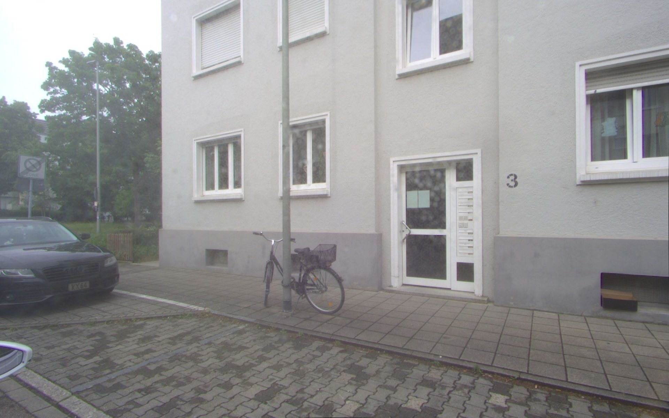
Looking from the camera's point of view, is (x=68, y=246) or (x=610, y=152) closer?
(x=610, y=152)

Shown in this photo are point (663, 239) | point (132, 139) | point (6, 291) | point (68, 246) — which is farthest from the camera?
point (132, 139)

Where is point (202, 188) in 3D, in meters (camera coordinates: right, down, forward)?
(-3.49, -0.68, 9.05)

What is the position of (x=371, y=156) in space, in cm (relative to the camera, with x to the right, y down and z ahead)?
(68, -104, 628)

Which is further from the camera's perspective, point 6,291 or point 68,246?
point 68,246

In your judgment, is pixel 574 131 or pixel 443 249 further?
pixel 443 249

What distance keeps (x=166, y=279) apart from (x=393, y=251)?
5.01m

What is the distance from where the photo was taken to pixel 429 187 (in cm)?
607

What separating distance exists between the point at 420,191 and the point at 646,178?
302cm

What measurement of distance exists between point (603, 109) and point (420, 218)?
3.03m

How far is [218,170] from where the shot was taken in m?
8.82

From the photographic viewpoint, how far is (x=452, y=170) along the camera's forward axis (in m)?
5.88

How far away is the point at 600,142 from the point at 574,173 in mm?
675

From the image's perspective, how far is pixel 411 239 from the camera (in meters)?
6.26

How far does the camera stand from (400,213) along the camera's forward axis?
6.24 meters

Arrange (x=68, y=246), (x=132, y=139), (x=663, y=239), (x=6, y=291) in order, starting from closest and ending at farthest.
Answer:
(x=663, y=239) < (x=6, y=291) < (x=68, y=246) < (x=132, y=139)

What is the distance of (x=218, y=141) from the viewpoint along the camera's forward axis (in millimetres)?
8720

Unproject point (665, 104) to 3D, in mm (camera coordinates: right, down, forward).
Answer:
(4374, -1413, 4524)

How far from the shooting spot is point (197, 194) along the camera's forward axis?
29.4 ft

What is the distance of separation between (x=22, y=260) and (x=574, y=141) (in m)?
8.13

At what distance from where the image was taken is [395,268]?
6.20m

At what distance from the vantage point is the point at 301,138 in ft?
25.9

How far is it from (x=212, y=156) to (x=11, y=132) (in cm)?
3719
